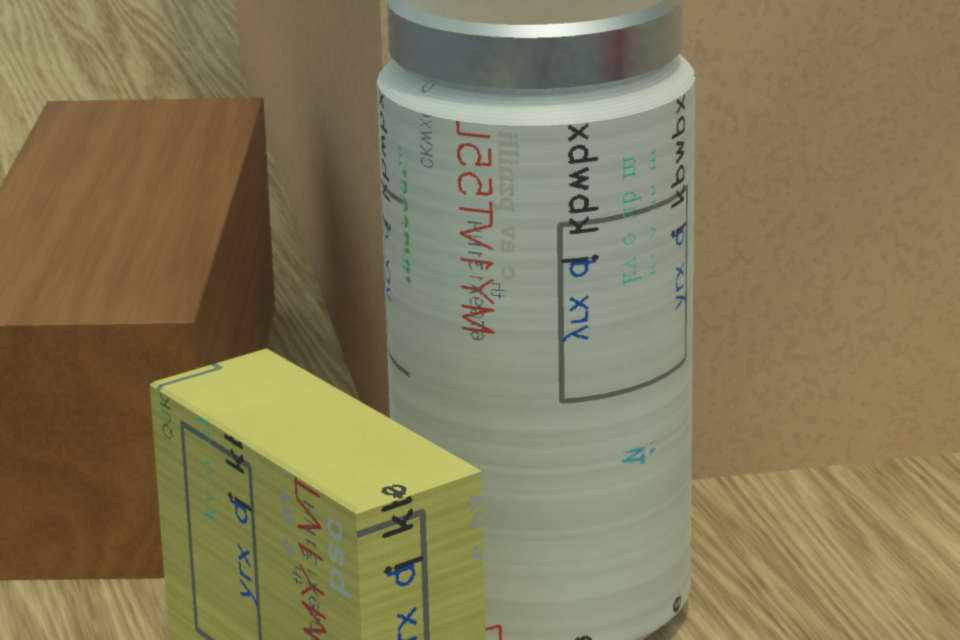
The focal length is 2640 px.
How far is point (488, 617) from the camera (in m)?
0.59
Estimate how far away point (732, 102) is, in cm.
64.7
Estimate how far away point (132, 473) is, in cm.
63.0
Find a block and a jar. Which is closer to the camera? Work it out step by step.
Block: pixel (118, 313), depth ≈ 62.0 cm
Jar: pixel (548, 293), depth ≈ 55.7 cm
Depths: 55.7 < 62.0
Closer to the camera: jar
